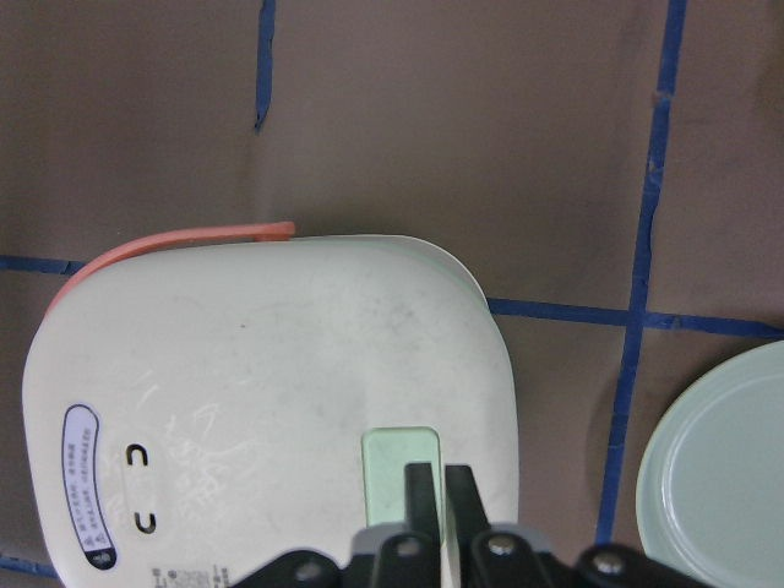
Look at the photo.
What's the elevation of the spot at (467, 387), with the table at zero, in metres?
0.180 meters.
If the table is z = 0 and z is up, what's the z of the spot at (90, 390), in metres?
0.186 meters.
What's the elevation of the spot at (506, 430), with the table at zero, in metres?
0.174 meters.
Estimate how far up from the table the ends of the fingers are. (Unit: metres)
0.212 meters.
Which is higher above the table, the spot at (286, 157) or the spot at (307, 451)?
The spot at (307, 451).
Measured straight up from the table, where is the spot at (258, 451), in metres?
0.187 meters.
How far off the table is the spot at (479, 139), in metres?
0.000 meters.
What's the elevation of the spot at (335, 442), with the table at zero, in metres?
0.186 meters.
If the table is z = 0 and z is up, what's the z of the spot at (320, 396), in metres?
0.186 meters.
